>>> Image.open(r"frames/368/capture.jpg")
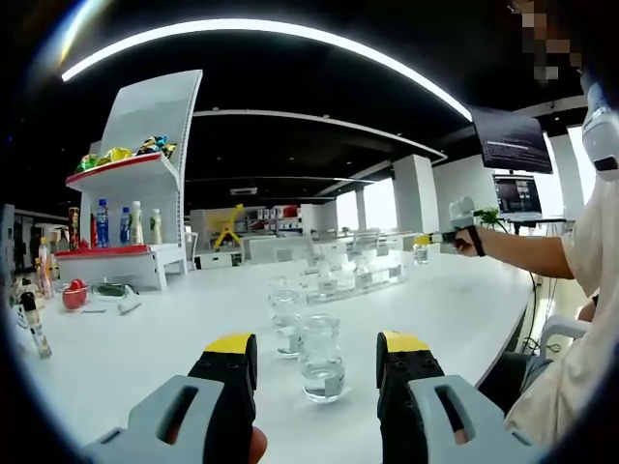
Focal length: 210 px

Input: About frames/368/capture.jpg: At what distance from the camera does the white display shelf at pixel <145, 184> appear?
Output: From where the picture was taken, the white display shelf at pixel <145, 184> is about 0.74 metres away.
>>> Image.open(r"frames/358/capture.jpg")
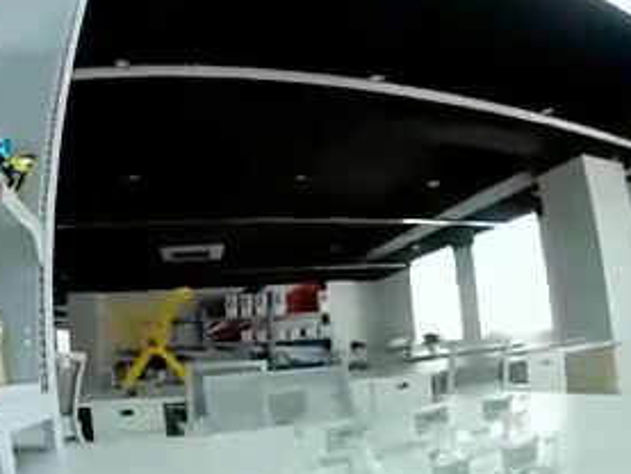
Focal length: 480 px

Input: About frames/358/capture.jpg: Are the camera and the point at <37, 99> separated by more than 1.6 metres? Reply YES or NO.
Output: NO
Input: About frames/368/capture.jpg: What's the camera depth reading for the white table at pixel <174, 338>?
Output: Measured from the camera, the white table at pixel <174, 338> is 0.27 metres away.
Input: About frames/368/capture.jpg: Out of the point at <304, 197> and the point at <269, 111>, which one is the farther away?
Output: Of the point at <304, 197> and the point at <269, 111>, the one farther from the camera is the point at <304, 197>.
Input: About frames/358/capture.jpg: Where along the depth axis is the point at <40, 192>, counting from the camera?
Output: The point at <40, 192> lies at roughly 1.05 metres from the camera.
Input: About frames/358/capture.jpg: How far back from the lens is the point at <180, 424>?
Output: The point at <180, 424> has a depth from the camera of 2.37 metres.
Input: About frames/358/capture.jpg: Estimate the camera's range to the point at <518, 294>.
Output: In camera coordinates, the point at <518, 294> has a depth of 5.62 metres.
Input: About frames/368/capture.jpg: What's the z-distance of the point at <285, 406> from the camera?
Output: In camera coordinates, the point at <285, 406> has a depth of 0.15 metres.
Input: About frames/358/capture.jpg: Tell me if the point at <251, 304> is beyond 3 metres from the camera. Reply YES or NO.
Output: YES
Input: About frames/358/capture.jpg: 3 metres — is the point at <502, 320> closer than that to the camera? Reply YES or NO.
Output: NO
